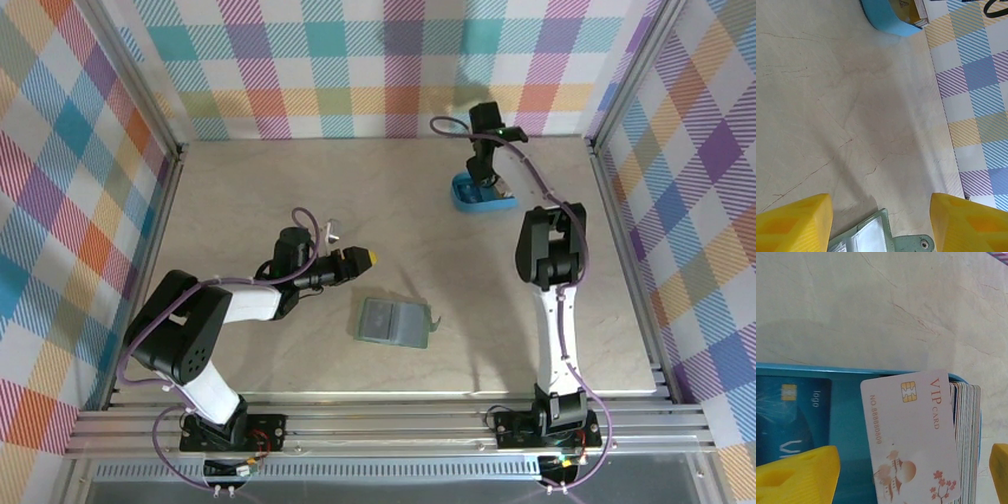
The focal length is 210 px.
### From the TCP, which is closer: the blue tray @ (848,426) or the vip card @ (913,435)? Return JSON.
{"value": "vip card"}

